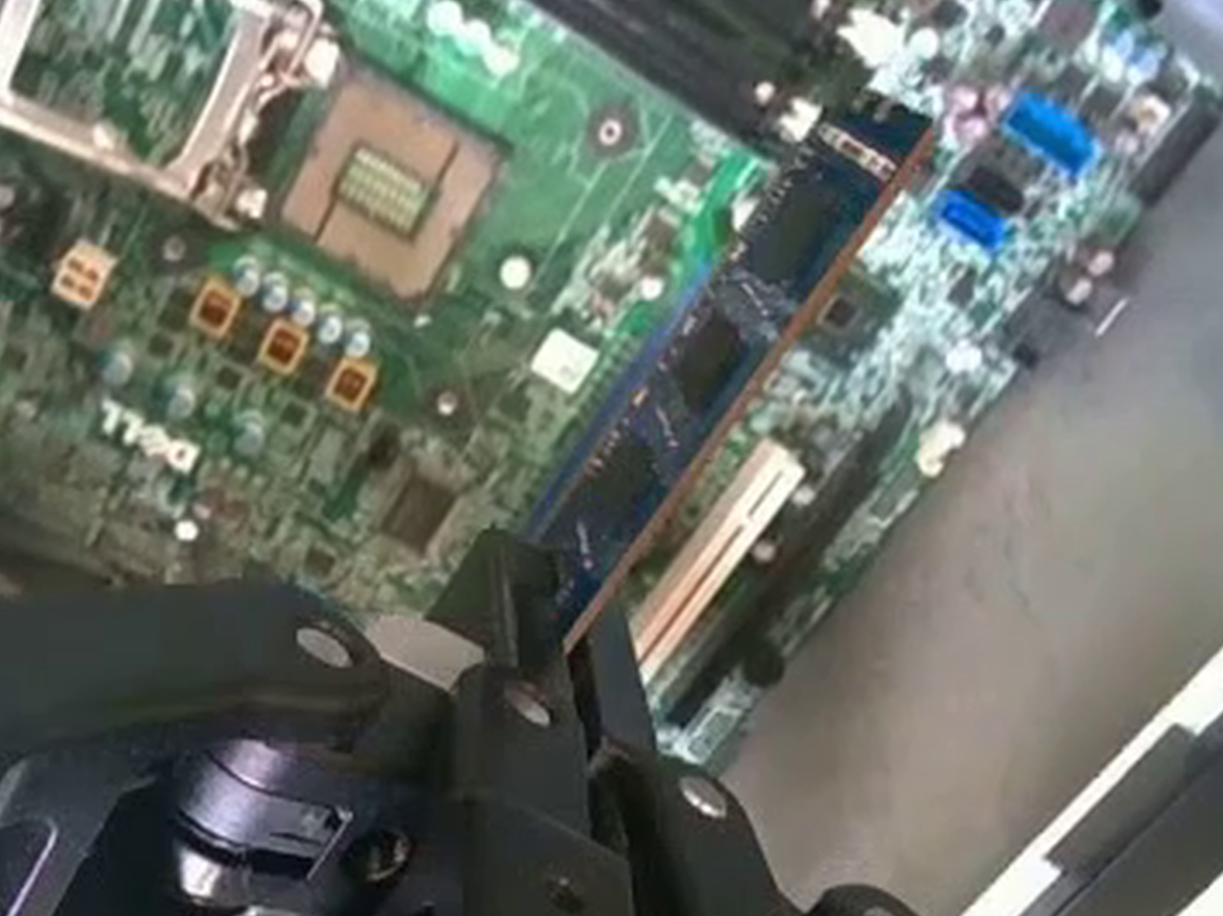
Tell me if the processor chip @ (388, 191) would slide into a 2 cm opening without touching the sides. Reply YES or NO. NO
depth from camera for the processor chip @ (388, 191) 31.8 cm
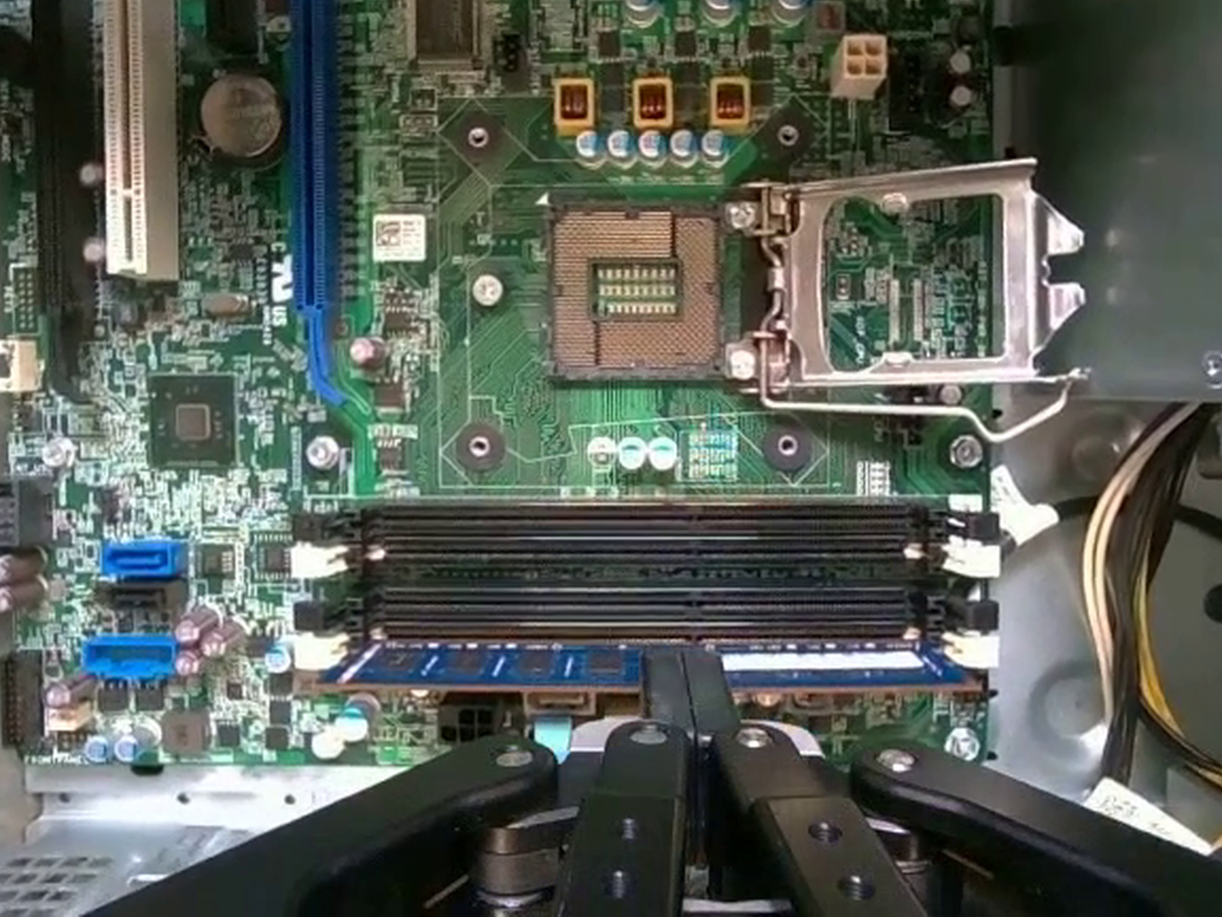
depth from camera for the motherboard 20.4 cm
